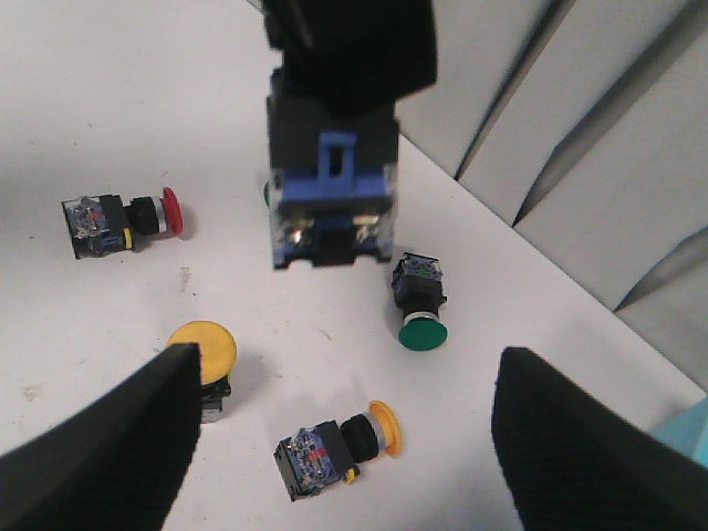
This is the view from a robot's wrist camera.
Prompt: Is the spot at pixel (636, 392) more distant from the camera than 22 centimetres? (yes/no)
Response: yes

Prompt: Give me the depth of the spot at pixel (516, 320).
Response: 49.7 centimetres

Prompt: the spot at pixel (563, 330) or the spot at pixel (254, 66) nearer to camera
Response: the spot at pixel (563, 330)

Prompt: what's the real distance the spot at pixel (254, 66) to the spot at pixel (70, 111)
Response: 20.3 centimetres

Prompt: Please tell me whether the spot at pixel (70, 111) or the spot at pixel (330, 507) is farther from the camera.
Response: the spot at pixel (70, 111)

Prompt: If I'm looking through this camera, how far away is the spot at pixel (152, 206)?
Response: 41.1 centimetres

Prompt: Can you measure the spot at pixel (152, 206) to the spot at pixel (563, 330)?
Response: 37.5 centimetres

